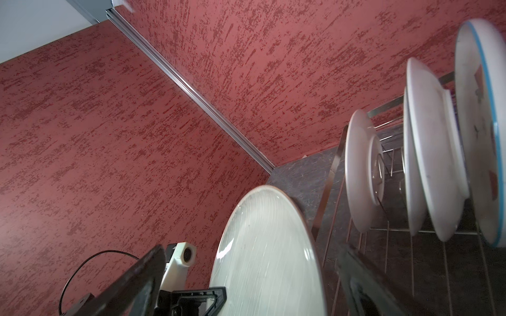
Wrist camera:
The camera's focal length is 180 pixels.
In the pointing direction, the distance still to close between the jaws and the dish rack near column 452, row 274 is 6.3 centimetres.
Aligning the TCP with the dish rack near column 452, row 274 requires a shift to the right.
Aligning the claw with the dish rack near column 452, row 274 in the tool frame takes 24.2 centimetres right and 12.7 centimetres down.
